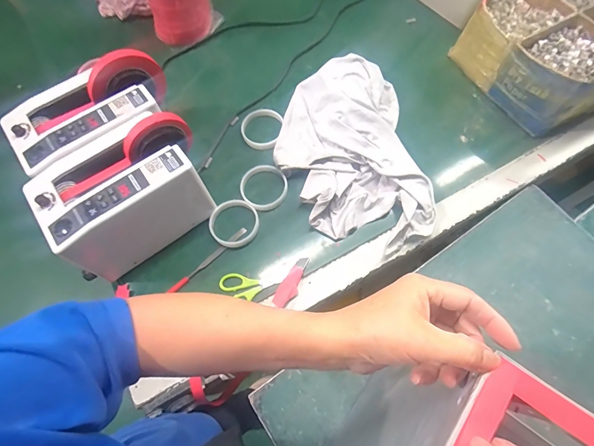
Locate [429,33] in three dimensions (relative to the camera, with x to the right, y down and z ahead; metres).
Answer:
(0.289, -0.413, 0.731)

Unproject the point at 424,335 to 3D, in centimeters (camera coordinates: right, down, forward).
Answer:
(7.7, 6.8, 20.3)

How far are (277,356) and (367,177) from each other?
1.362ft

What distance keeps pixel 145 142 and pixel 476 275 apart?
21.37 inches

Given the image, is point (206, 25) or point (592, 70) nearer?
point (592, 70)

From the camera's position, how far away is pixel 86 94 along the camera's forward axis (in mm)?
534

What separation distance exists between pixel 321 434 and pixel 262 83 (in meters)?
0.640

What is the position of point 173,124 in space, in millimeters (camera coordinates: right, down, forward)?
(-180, -144, 494)

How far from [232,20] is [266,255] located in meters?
0.579

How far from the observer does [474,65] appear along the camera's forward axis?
0.654 m

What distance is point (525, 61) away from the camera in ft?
1.853

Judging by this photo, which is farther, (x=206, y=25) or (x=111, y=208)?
(x=206, y=25)

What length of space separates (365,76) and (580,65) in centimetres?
35.1

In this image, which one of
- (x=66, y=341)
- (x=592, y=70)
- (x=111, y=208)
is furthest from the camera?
(x=592, y=70)

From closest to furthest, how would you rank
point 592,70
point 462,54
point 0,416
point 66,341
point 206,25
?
point 0,416
point 66,341
point 592,70
point 462,54
point 206,25

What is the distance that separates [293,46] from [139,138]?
1.421 feet

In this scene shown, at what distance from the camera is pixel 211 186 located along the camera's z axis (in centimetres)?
62.3

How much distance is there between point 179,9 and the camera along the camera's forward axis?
0.676m

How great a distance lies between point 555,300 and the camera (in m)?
0.520

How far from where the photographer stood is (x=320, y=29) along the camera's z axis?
0.758 metres

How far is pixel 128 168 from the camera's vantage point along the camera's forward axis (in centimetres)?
47.5

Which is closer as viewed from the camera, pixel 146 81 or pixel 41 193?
pixel 41 193

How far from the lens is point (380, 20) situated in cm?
76.3
